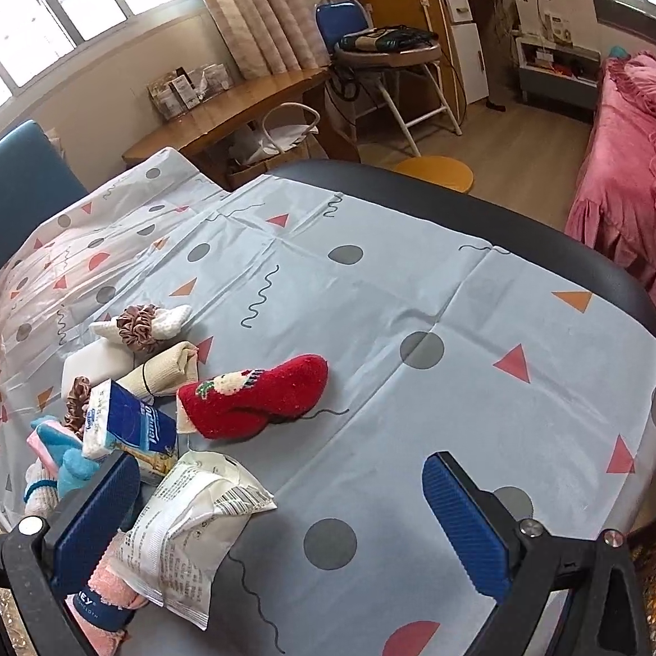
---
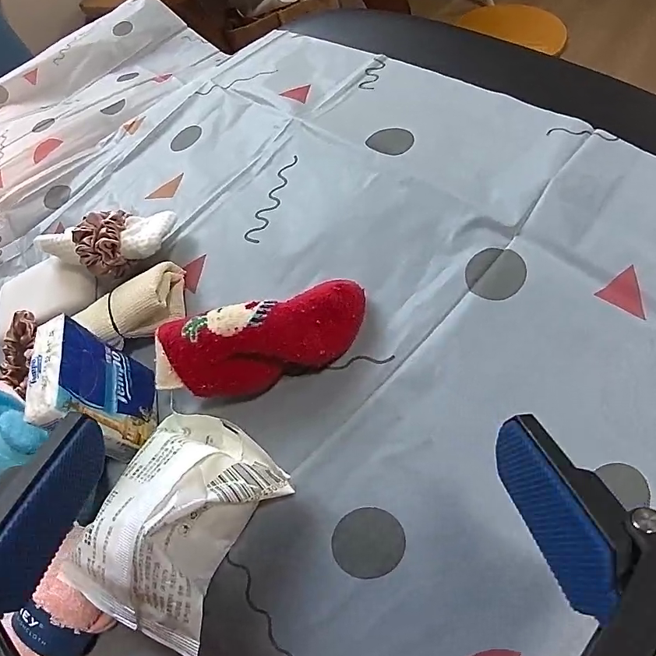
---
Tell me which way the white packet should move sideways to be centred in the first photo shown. Right
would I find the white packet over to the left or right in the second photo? Left
